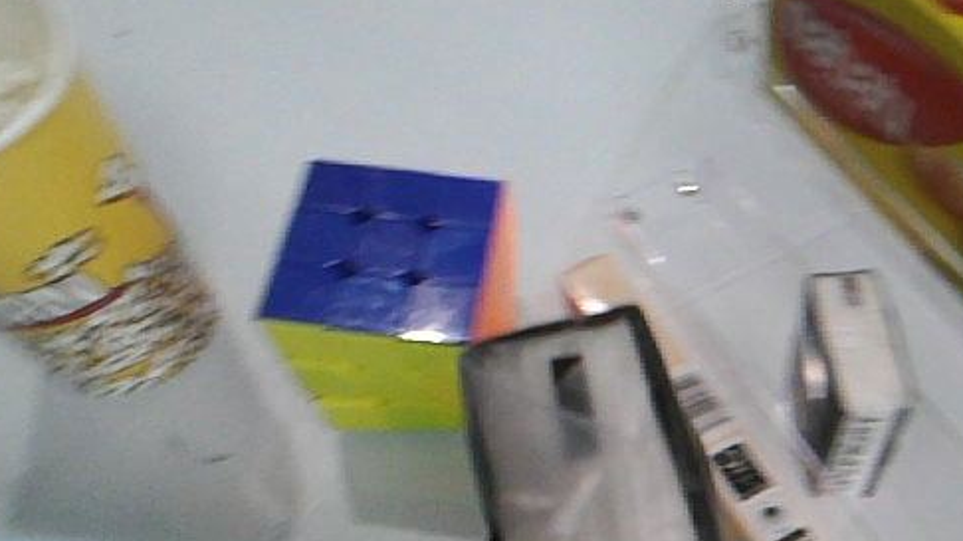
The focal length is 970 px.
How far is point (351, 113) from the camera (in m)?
0.562
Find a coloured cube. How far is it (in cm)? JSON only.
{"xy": [395, 270], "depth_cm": 40.0}
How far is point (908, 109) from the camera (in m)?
0.304
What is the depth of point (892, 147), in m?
0.322
